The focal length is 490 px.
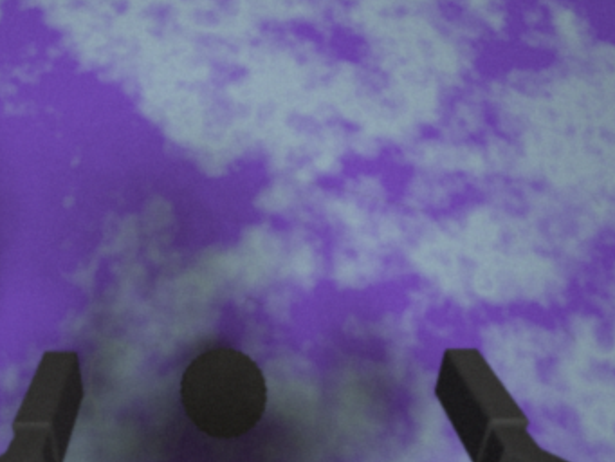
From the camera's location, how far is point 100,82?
185 mm

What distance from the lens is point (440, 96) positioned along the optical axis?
0.226 metres

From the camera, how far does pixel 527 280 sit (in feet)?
0.695

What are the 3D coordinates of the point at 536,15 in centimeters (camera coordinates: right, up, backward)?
(10.4, 10.3, -25.4)

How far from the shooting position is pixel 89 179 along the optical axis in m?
0.173

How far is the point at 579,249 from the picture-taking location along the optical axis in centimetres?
22.2

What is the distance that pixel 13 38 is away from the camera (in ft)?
0.587

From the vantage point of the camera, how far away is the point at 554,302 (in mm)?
212

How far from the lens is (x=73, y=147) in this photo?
0.174 meters

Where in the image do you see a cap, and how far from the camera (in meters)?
[224, 392], 0.144 meters
